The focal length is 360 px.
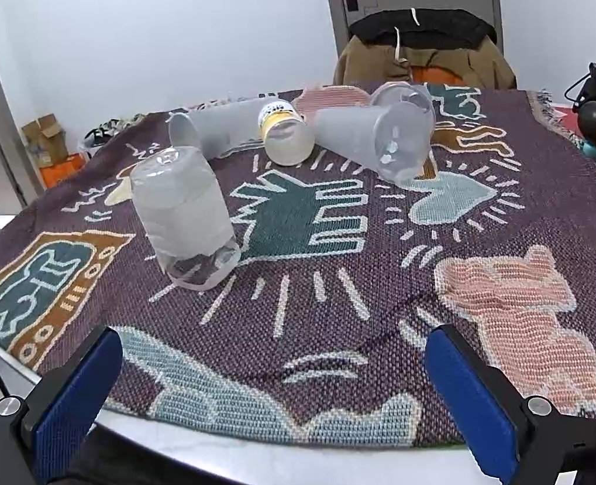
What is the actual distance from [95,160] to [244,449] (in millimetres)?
546

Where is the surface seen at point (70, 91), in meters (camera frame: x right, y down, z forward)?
(-1.611, -1.070, 2.030)

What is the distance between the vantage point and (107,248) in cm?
36.4

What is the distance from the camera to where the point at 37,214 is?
43.1 cm

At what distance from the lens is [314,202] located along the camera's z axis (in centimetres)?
37.6

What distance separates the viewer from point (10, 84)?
198.0 centimetres

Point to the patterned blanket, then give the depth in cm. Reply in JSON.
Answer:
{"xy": [472, 244], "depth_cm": 27.8}

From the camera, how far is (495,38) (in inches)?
37.12

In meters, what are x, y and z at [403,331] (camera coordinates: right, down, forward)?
(0.067, 0.057, 0.219)

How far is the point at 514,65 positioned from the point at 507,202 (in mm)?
1588

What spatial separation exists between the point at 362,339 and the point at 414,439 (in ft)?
0.252

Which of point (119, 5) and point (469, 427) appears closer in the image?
point (469, 427)

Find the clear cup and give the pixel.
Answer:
(182, 221)

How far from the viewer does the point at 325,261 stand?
29.4 centimetres

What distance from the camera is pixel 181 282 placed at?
0.960 feet

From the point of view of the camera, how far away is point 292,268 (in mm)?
296

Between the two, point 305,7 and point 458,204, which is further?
point 305,7

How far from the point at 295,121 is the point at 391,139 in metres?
0.135

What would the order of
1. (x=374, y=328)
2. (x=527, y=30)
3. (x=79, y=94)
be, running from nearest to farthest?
(x=374, y=328), (x=527, y=30), (x=79, y=94)
